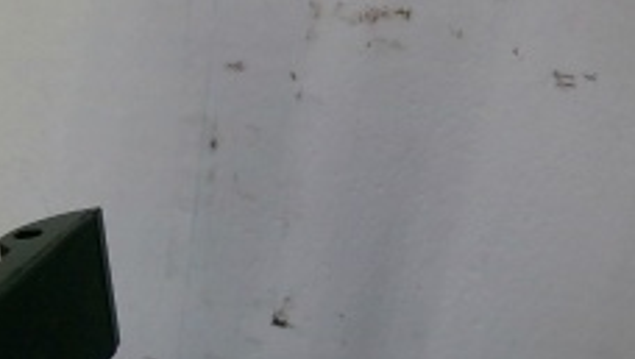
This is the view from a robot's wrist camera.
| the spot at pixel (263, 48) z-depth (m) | 0.241 |
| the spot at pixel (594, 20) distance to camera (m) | 0.223 |
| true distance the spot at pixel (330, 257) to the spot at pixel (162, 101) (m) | 0.092 |
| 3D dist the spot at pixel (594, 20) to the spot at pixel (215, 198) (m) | 0.160 |
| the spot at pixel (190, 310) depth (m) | 0.249 |
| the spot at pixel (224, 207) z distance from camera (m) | 0.245 |
